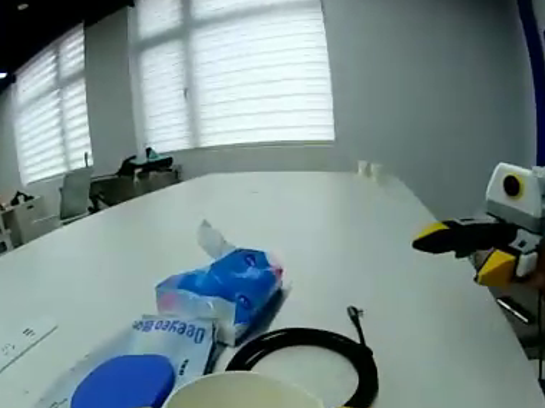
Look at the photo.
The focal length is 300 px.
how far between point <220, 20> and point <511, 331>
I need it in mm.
2587
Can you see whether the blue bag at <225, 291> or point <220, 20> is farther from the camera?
point <220, 20>
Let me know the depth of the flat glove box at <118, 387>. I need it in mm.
196
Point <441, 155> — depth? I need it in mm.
1851
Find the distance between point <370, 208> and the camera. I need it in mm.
841
